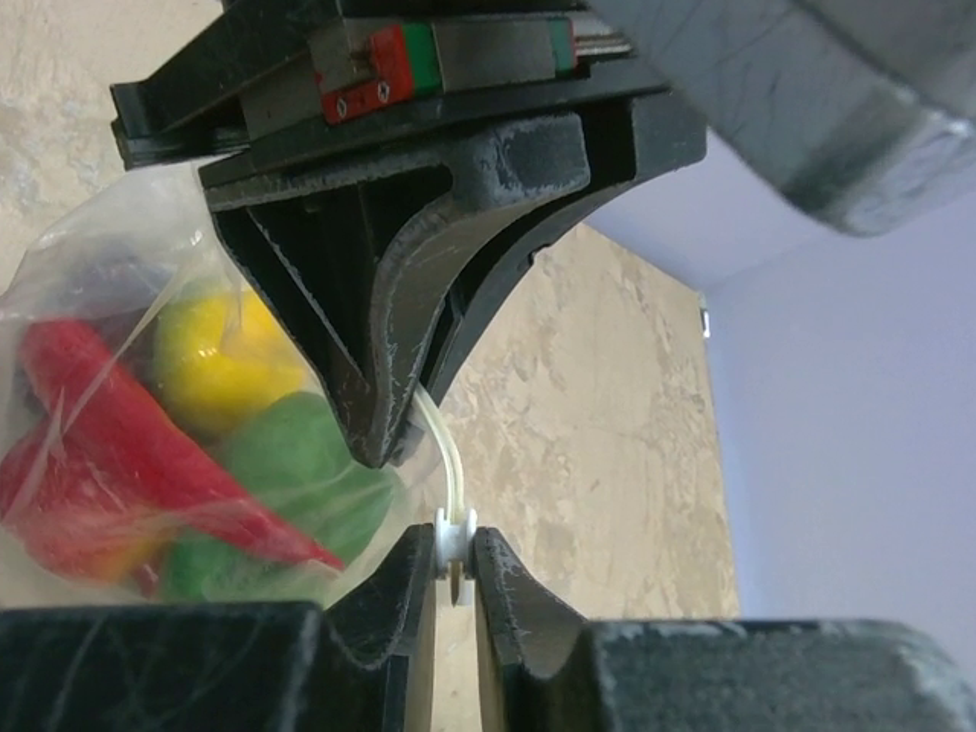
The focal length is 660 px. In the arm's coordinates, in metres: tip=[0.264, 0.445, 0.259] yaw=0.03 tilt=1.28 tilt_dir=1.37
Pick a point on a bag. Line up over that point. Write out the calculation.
Bag: at (182, 488)
Going straight down, the gripper lands at: (455, 537)
Gap right in the image ≈ -0.032 m
Gap up in the image ≈ 0.031 m
Image right, in the arm's axes = (cos(yaw), sin(yaw)) = (cos(0.03), sin(0.03)) = (1.000, 0.030)
Image up, in the arm's axes = (-sin(yaw), cos(yaw)) = (-0.030, 1.000)
Move = gap right * image right + gap up * image up = -0.032 * (1.000, 0.030) + 0.031 * (-0.030, 1.000) = (-0.033, 0.030) m
Goal = tip + move = (0.264, 0.445) + (-0.033, 0.030) = (0.231, 0.475) m
Distance to move = sqrt((-0.033)^2 + 0.030^2) = 0.045 m
Lined up already (within 0.02 m)? 0.045 >= 0.02, so no
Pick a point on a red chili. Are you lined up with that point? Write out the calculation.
Red chili: at (96, 400)
Going straight down, the gripper lands at: (455, 537)
Gap right in the image ≈ -0.062 m
Gap up in the image ≈ 0.061 m
Image right, in the arm's axes = (cos(yaw), sin(yaw)) = (cos(0.03), sin(0.03)) = (1.000, 0.030)
Image up, in the arm's axes = (-sin(yaw), cos(yaw)) = (-0.030, 1.000)
Move = gap right * image right + gap up * image up = -0.062 * (1.000, 0.030) + 0.061 * (-0.030, 1.000) = (-0.064, 0.059) m
Goal = tip + move = (0.264, 0.445) + (-0.064, 0.059) = (0.200, 0.504) m
Distance to move = sqrt((-0.064)^2 + 0.059^2) = 0.087 m
Lined up (within 0.02 m)? 0.087 >= 0.02, so no
